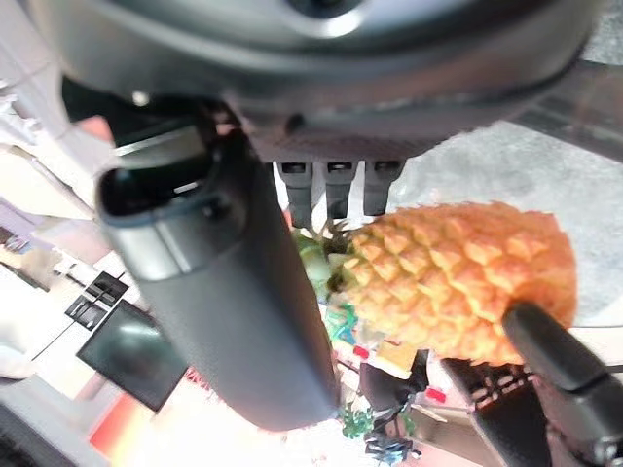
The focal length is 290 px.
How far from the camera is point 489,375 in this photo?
198 mm

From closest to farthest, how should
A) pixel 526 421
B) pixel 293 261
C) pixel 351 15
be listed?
pixel 351 15, pixel 293 261, pixel 526 421

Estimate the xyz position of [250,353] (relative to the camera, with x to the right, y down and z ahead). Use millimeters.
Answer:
(-13, 25, 65)

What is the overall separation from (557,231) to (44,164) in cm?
146.5

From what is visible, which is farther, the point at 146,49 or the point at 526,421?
the point at 526,421

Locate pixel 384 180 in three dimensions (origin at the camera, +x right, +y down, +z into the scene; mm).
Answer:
(36, -29, 135)

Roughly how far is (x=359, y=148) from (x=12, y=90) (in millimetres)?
1355

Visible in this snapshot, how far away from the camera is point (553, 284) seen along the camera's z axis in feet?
0.469

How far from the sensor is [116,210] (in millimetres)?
51

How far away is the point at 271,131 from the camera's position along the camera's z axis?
0.060 metres

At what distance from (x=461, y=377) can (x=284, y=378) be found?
0.595ft

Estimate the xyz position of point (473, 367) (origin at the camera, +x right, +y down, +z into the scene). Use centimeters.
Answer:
(11.3, 8.5, 19.9)

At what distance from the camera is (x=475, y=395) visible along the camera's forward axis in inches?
7.80

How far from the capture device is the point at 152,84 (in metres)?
0.047

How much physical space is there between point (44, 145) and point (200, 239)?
55.12 inches

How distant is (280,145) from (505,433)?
227mm

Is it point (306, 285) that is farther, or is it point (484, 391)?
point (484, 391)

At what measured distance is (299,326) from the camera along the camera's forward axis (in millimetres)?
68

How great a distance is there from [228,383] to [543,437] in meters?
0.214

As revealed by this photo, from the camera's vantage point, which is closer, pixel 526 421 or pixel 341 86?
pixel 341 86

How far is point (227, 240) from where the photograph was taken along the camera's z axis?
0.052m

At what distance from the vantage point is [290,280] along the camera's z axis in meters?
0.065

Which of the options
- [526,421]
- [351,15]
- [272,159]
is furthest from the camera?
[526,421]
